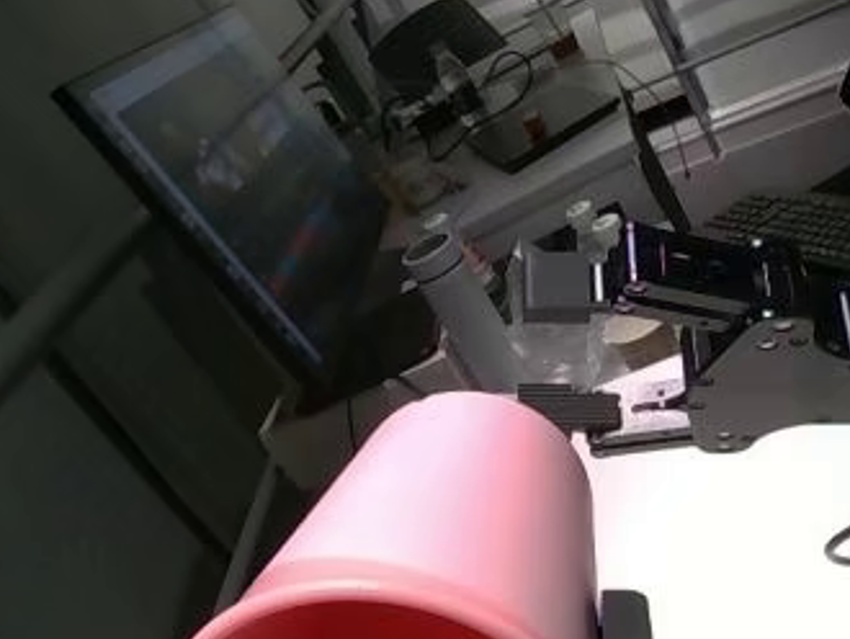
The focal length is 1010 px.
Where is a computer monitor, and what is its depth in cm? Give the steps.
Pixel: (197, 117)
Edge pixels: (141, 49), (356, 299)
Size in the image = √((356 - 141)² + (299 - 49)²) = 330 px
True size ≈ 36.3 cm
Depth = focal length · true size / size in the image = 1010 · 36.3 / 330 = 111.1 cm
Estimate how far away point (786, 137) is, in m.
3.105
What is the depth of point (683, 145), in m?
3.331
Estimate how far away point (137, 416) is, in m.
1.420
